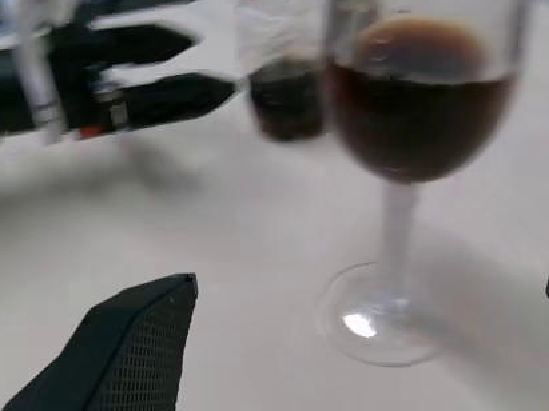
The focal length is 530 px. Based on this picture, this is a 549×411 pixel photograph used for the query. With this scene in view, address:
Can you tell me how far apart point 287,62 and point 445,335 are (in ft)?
0.698

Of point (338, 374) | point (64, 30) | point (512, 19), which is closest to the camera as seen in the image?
point (512, 19)

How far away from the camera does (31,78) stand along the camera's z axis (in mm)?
300

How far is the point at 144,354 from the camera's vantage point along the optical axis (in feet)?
0.249

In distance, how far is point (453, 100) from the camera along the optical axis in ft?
0.521

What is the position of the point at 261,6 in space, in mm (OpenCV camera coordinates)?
(-8, -130, 353)

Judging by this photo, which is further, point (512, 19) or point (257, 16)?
point (257, 16)

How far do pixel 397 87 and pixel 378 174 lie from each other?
0.036 m

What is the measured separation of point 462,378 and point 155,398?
184 mm

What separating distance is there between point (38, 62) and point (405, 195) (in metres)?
0.214

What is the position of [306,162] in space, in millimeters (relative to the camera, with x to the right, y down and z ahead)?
(23, -30, 374)

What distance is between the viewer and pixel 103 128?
0.332 meters

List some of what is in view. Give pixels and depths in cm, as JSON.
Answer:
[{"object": "dark drink", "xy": [417, 106], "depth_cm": 16.1}]

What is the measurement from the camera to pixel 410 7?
0.494ft

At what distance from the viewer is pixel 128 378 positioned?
7.0 centimetres

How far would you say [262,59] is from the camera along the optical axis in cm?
36.7

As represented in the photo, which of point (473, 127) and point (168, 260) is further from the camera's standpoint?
point (168, 260)

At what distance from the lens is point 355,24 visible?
161 mm
